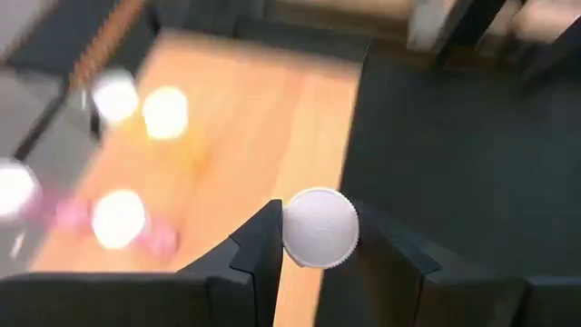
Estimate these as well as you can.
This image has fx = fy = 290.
Query: How far back from the lens is the white-capped bottle seen at (320, 228)? Use cm.
Result: around 9.3 centimetres
Query: What's the z-distance of the spot at (317, 241) from the camera? Use cm.
Result: around 9.2 centimetres
Query: Give me the direct distance from the spot at (379, 182) to the white-capped bottle seen at (320, 228). Use cm.
Result: around 31.8 centimetres
Query: What's the z-distance of the spot at (531, 237) from the camera? Use cm.
Result: around 35.7 centimetres
